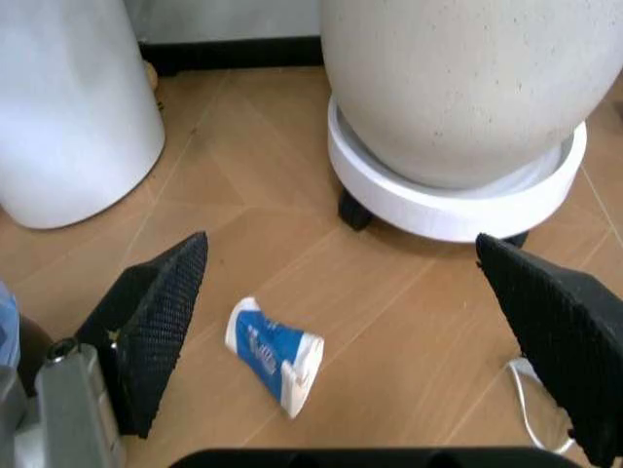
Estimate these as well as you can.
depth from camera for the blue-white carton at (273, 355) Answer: 0.384 m
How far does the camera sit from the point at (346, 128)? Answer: 0.524 m
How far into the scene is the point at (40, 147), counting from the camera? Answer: 0.542 m
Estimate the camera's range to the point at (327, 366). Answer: 0.433 m
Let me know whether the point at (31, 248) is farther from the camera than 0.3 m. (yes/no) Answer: yes
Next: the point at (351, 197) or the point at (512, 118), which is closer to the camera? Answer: the point at (512, 118)
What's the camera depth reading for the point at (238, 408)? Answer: 0.415 m
